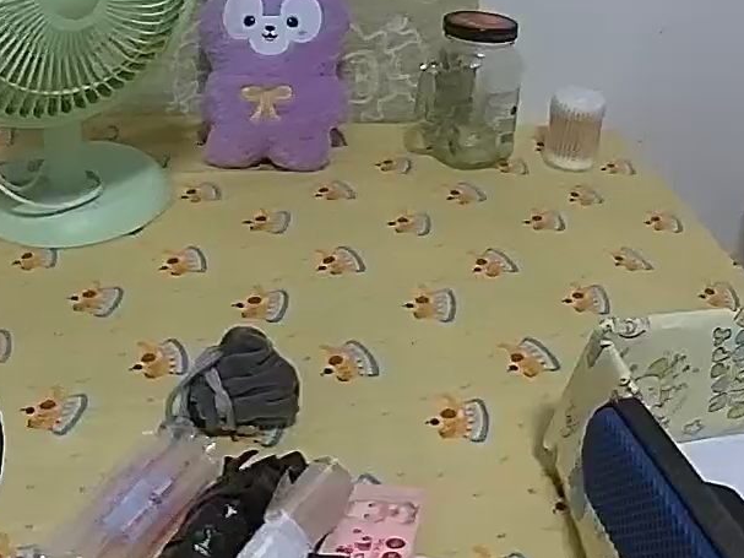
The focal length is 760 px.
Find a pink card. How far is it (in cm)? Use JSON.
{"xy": [372, 536], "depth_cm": 31.0}
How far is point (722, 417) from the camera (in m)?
0.35
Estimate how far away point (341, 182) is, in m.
0.69
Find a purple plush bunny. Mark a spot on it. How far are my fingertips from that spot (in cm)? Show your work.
Where the fingertips would meet: at (286, 380), depth ≈ 13.1 cm
Purple plush bunny: at (276, 21), depth ≈ 68.0 cm
Forward = object depth − fingertip depth = 68.0 − 13.1 = 54.9 cm
Right of the fingertips ≈ -1.0 cm
Down from the fingertips ≈ -18.3 cm
Total distance = √(forward² + right² + down²) = √(54.9² + (-1.0)² + (-18.3)²) = 57.9 cm
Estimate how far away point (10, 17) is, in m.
0.45
